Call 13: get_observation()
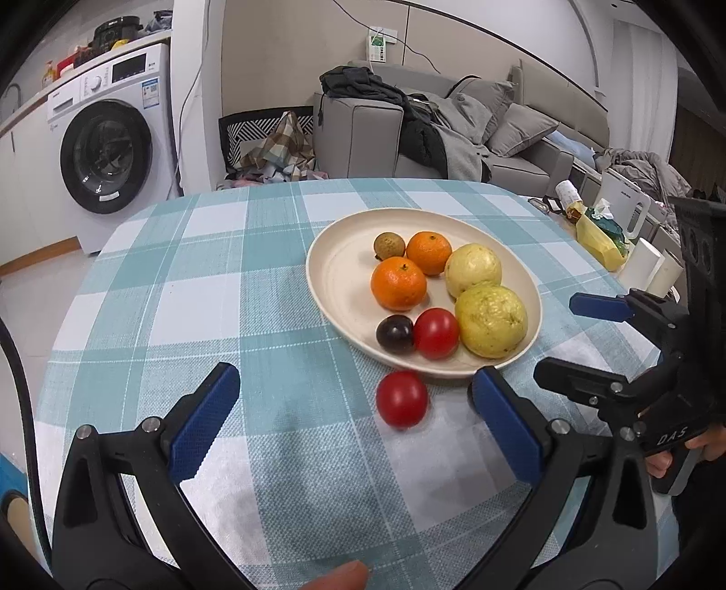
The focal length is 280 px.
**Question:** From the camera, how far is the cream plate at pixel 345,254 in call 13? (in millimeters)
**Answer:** 248

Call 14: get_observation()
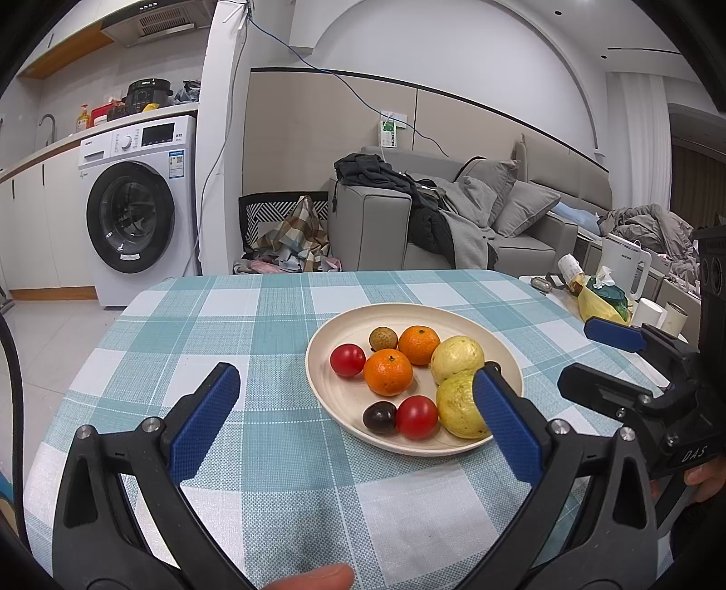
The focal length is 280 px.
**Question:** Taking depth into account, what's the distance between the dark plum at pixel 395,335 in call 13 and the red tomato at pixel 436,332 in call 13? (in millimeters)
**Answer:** 25

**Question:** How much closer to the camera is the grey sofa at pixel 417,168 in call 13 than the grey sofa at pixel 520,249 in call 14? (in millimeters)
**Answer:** 200

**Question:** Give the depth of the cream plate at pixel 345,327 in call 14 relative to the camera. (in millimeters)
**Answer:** 289

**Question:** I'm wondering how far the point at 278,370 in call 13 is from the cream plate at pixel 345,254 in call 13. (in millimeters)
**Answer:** 122

